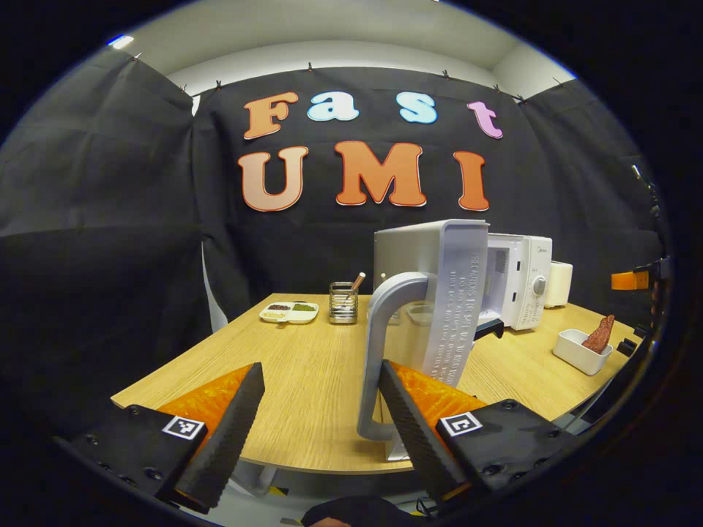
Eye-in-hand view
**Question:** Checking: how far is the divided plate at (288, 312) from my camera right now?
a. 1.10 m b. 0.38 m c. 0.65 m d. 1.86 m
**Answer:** c. 0.65 m

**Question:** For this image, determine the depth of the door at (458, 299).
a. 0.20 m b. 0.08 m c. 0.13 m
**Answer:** c. 0.13 m

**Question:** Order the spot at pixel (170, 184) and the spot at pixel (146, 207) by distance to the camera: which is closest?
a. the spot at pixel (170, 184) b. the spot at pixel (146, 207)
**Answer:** b. the spot at pixel (146, 207)

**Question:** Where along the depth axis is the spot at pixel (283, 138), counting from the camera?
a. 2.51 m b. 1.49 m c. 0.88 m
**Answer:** c. 0.88 m

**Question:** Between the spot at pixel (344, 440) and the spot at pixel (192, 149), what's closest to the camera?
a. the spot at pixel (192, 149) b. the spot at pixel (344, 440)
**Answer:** b. the spot at pixel (344, 440)

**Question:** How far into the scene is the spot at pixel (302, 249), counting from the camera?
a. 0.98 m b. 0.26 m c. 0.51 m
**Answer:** a. 0.98 m

